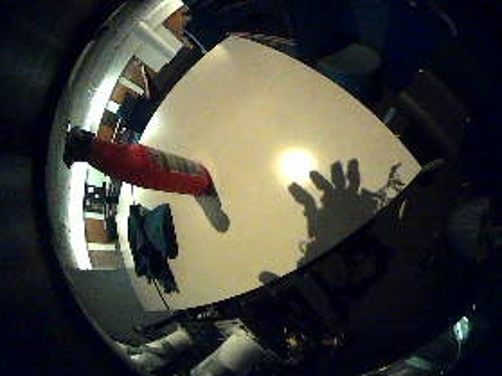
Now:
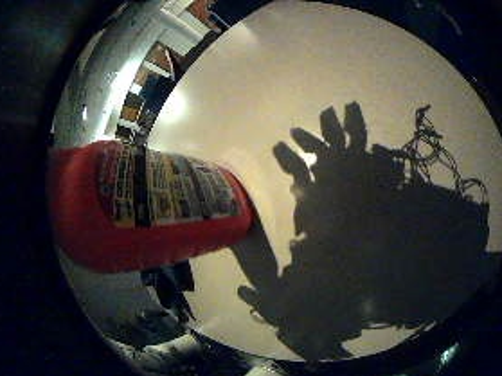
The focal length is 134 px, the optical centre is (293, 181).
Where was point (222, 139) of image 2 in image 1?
[195, 147]
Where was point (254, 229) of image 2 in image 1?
[209, 190]
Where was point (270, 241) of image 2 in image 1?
[217, 191]
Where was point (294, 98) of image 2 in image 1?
[227, 123]
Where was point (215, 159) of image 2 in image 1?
[191, 158]
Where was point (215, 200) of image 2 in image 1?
[191, 169]
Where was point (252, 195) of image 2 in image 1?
[209, 171]
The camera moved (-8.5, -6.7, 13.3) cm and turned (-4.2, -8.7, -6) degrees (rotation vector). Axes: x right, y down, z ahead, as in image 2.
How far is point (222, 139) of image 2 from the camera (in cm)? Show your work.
In image 1: (195, 147)
Lens distortion: too large to triangulate
Depth: about 15.8 cm
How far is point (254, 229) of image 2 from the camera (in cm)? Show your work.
In image 1: (209, 190)
Lens distortion: too large to triangulate
Depth: about 12.4 cm
